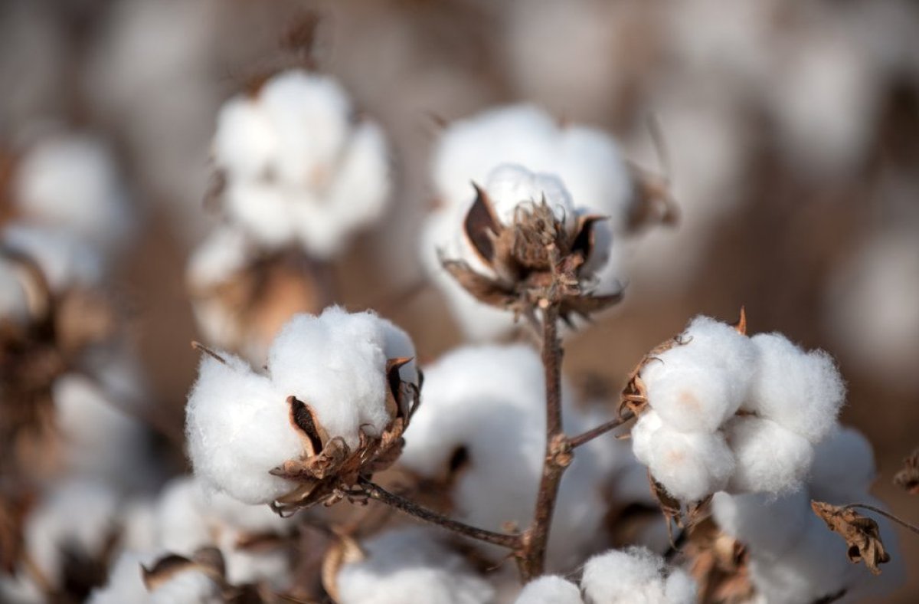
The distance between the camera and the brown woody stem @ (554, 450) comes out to 0.62 meters.
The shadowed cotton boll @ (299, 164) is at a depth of 0.85 meters.
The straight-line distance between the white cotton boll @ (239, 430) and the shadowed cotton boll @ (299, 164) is 0.29 meters.
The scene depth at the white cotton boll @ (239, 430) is 0.58 meters.
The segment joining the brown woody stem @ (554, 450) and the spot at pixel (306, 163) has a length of 0.28 meters.
